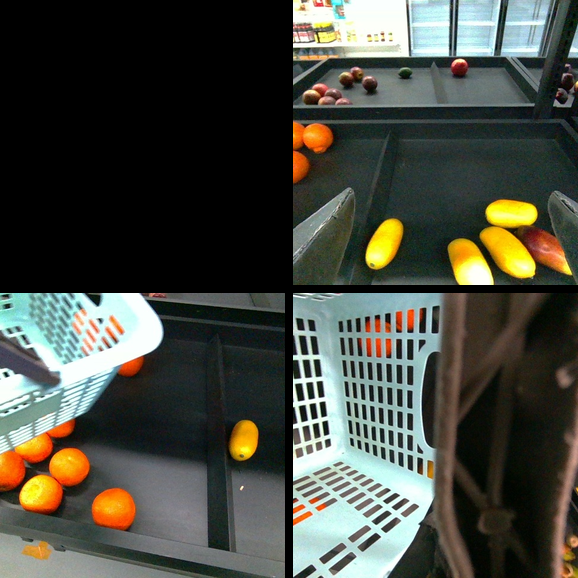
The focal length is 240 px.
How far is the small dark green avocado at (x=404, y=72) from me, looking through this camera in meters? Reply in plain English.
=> Roughly 1.393 m from the viewpoint.
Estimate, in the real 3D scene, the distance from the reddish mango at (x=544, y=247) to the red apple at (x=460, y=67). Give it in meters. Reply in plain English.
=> I'd say 1.139 m.
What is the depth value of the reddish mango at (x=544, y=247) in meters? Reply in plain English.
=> 0.459 m or so.
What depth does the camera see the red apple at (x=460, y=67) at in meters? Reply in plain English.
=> 1.394 m.
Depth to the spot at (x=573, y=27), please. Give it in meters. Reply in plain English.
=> About 0.690 m from the camera.
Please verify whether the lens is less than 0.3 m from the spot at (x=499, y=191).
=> No
